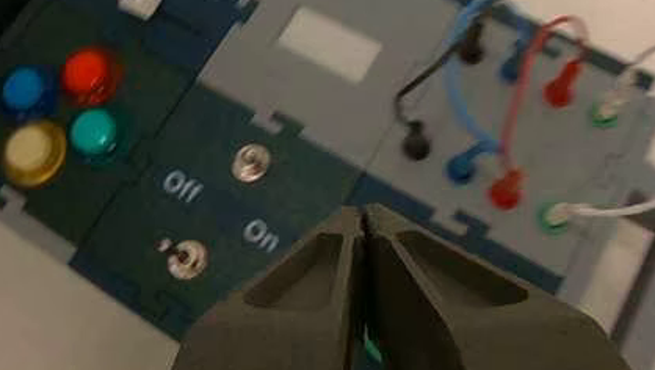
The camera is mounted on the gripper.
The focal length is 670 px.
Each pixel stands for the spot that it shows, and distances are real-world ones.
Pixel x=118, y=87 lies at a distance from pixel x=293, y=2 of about 10.0 centimeters.
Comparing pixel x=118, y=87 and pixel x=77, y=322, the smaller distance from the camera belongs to pixel x=118, y=87.
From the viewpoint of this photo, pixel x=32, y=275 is 40.7 centimeters away.
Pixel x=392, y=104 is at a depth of 32.2 centimeters.
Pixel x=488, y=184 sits 30.8 centimeters from the camera.
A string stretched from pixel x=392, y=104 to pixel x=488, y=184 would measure 5.9 centimeters.
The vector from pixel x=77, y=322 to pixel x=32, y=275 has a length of 4.2 centimeters.
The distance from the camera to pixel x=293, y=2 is 34.0 centimeters.
